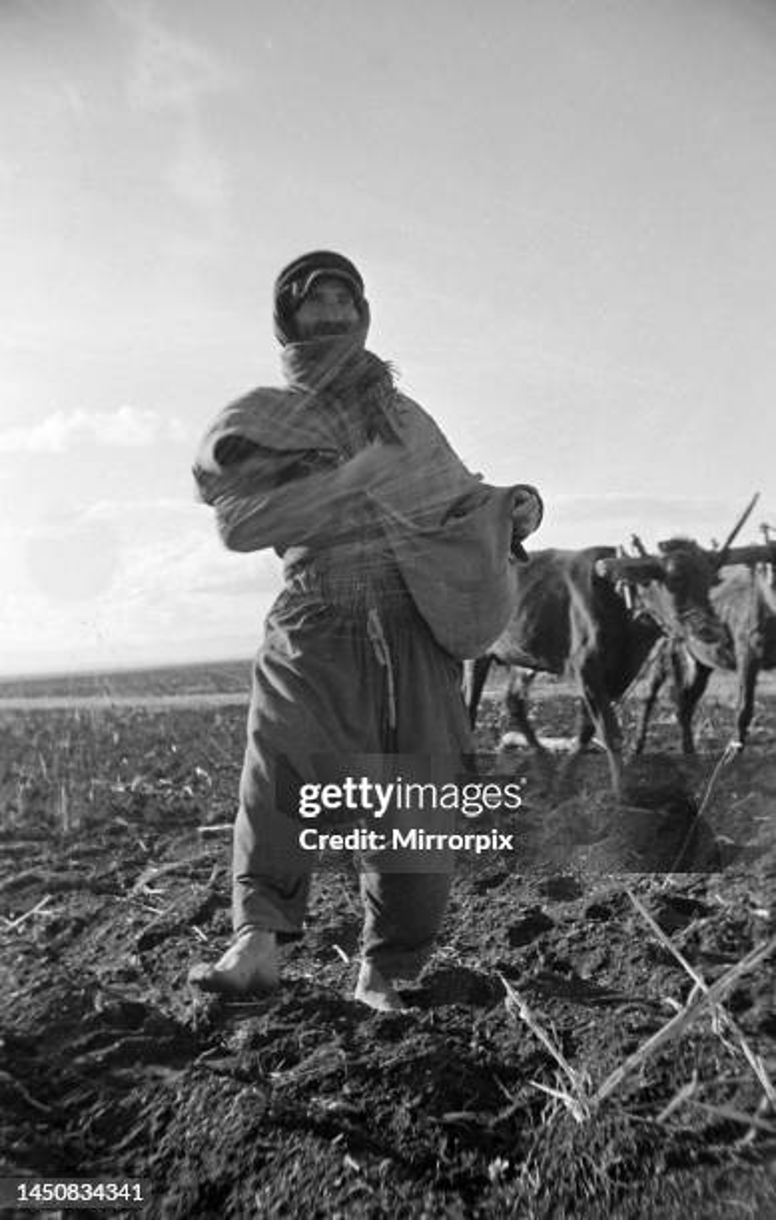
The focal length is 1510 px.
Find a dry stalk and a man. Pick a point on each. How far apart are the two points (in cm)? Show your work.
Dry stalk: at (563, 1063), depth ≈ 292.4 cm
Man: at (346, 616), depth ≈ 344.7 cm
Offset in the image plane ≈ 96.6 cm
Depth offset = 344.7 - 292.4 = 52.3 cm
Total distance = sqrt(offset in the image plane^2 + depth offset^2) = sqrt(96.6^2 + 52.3^2) = 109.8 cm
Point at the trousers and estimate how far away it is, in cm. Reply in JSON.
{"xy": [342, 736], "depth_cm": 339.1}
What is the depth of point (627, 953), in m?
3.381
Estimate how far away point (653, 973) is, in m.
3.289
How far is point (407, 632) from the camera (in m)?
3.460
